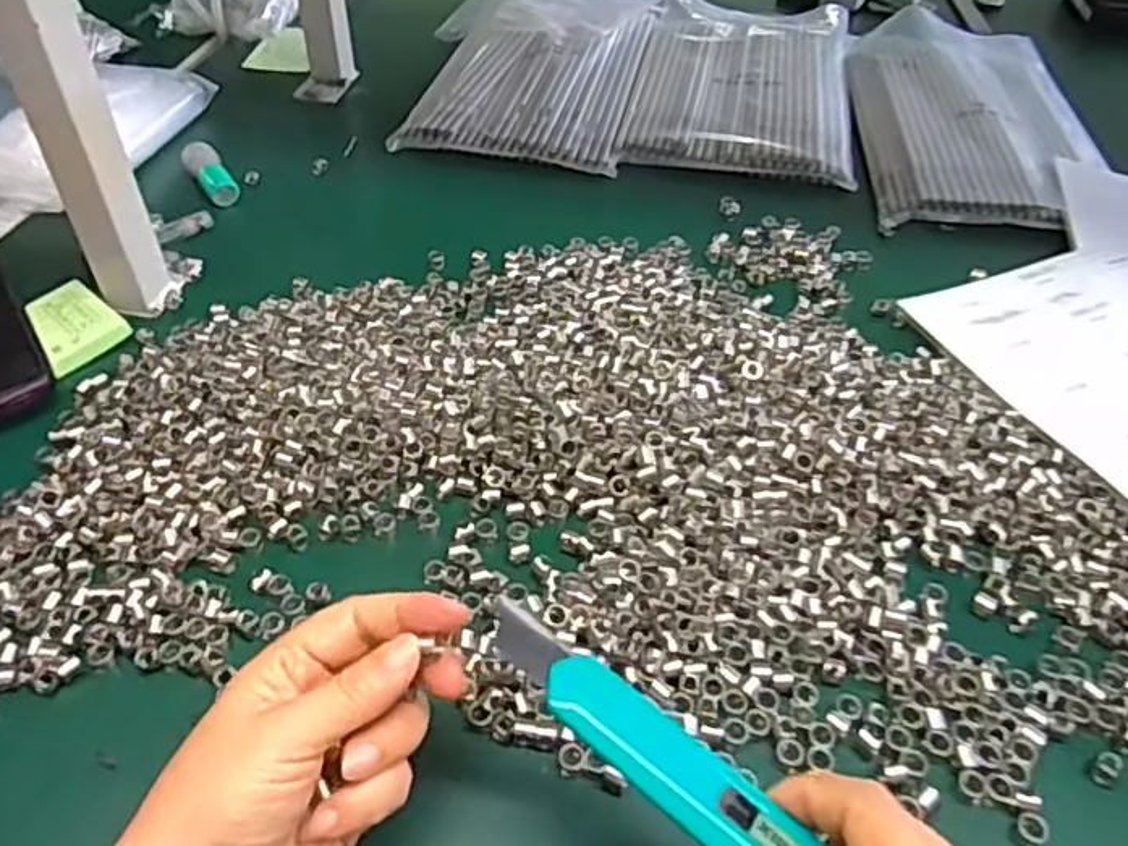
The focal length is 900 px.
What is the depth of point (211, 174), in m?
0.664
